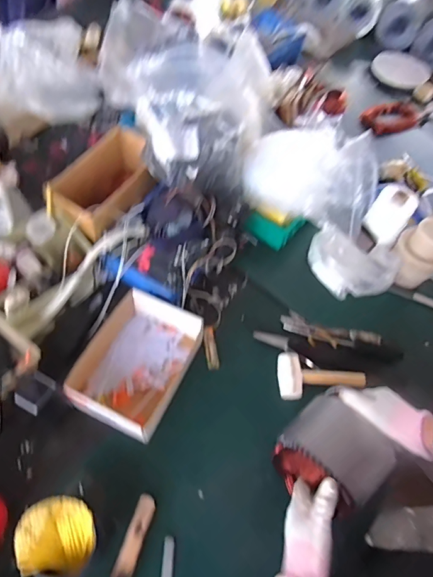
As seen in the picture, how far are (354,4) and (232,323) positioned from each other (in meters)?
1.508

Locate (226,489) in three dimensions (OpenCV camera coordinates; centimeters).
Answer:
(1.8, 36.5, 68.3)

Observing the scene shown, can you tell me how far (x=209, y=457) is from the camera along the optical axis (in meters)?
0.711

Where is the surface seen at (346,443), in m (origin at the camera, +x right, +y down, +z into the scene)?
(0.211, 0.253, 0.625)

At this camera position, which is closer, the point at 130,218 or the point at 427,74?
the point at 130,218

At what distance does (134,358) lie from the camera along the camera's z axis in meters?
0.784

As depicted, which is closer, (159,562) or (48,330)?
(159,562)

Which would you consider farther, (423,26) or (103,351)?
(423,26)

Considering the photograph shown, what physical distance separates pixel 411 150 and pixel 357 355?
0.800 meters

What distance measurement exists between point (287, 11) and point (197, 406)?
5.753 ft

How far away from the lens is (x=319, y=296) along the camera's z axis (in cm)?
93.4

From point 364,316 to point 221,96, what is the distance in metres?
0.592

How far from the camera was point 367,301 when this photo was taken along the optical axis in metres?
0.911

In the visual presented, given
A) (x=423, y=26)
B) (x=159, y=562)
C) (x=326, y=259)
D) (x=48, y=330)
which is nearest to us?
(x=159, y=562)

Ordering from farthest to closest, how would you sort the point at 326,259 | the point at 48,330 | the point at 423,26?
the point at 423,26 > the point at 326,259 > the point at 48,330

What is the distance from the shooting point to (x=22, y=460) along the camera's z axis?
2.173 feet

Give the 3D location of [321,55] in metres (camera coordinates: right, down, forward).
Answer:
(0.397, -0.879, 1.515)

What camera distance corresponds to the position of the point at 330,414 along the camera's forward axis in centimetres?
64.1

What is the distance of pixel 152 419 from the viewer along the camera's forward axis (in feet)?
2.277

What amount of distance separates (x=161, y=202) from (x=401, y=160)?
772mm

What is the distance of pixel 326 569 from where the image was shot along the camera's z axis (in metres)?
0.448

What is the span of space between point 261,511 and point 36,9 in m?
2.394

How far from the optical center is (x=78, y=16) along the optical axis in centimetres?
189.7
